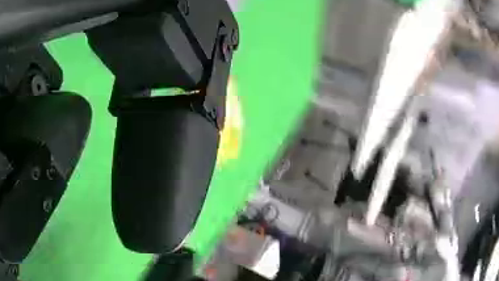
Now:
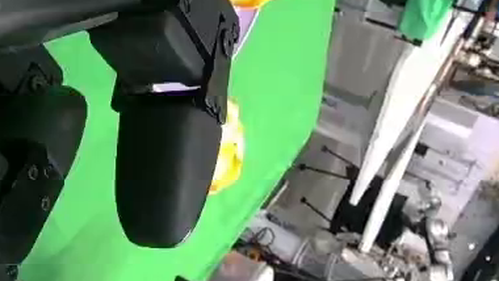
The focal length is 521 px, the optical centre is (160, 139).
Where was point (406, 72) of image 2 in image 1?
[401, 39]
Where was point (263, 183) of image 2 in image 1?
[265, 159]
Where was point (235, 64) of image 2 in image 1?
hidden
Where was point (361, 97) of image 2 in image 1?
[360, 68]
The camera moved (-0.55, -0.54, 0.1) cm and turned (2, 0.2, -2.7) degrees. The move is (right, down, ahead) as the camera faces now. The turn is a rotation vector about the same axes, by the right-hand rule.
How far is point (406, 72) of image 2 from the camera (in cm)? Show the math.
Same point in image 1: (401, 39)
Lens distortion: small
With the camera's turn undone = (401, 39) rotated by (-2, -0.2, 2.7) degrees = (401, 69)
Disparity in x = 401 - 406 = -5 px, too small to triangulate
Estimated depth ≈ 136.0 cm
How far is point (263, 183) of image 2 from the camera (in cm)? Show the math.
Same point in image 1: (265, 159)
Lens distortion: small
With the camera's turn undone = (265, 159) rotated by (-2, -0.2, 2.7) degrees = (262, 182)
Disparity in x = 262 - 263 = -1 px, too small to triangulate
Estimated depth ≈ 84.0 cm
